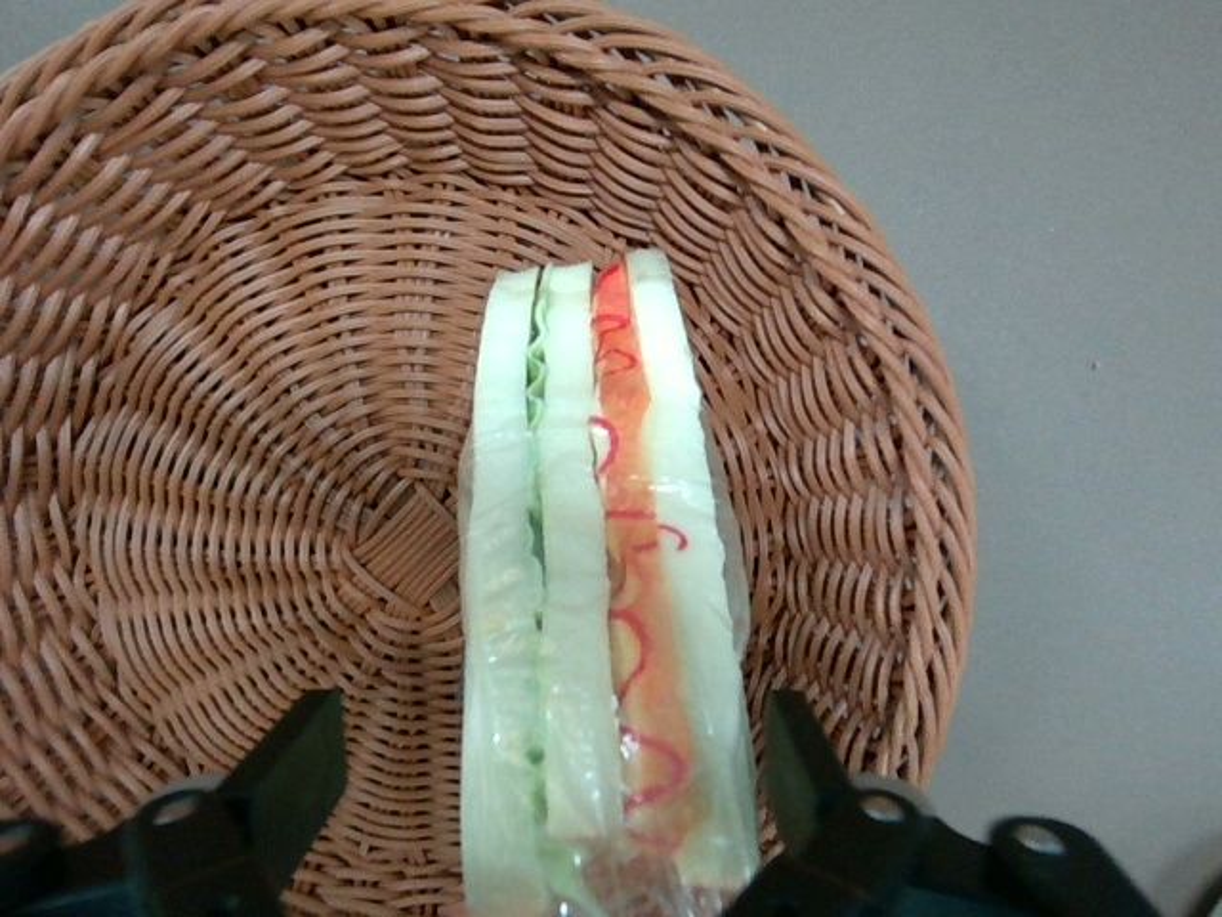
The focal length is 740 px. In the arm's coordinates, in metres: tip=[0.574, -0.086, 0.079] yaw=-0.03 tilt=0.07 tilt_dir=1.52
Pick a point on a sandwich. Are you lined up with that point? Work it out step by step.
Sandwich: at (596, 610)
Going straight down, the gripper lands at: (561, 705)
Gap right in the image ≈ 0.008 m
Gap up in the image ≈ 0.028 m
Image right, in the arm's axes = (cos(yaw), sin(yaw)) = (cos(-0.03), sin(-0.03)) = (1.000, -0.030)
Image up, in the arm's axes = (-sin(yaw), cos(yaw)) = (0.030, 1.000)
Move = gap right * image right + gap up * image up = 0.008 * (1.000, -0.030) + 0.028 * (0.030, 1.000) = (0.009, 0.028) m
Target = tip + move = (0.574, -0.086) + (0.009, 0.028) = (0.583, -0.058) m
Length of the move = sqrt(0.009^2 + 0.028^2) = 0.029 m
Lined up (within 0.02 m)? 0.029 >= 0.02, so no
